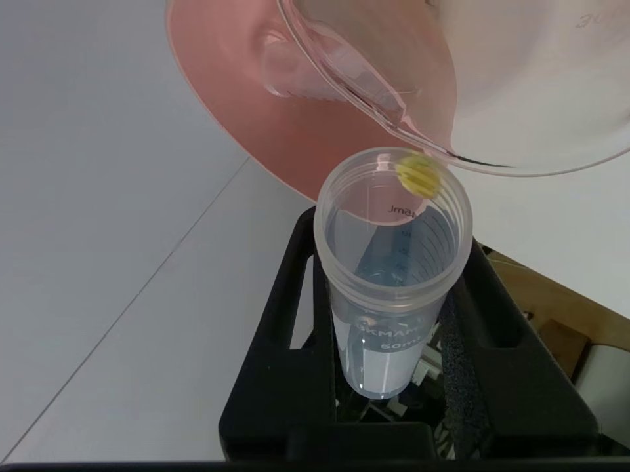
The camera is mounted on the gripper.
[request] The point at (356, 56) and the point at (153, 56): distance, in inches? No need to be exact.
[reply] 9
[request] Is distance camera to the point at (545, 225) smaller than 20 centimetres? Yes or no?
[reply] no
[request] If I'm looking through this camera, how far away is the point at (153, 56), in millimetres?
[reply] 284
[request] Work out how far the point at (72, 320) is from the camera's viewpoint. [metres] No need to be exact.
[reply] 0.34
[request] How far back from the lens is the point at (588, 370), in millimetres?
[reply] 2207
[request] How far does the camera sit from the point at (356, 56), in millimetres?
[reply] 104
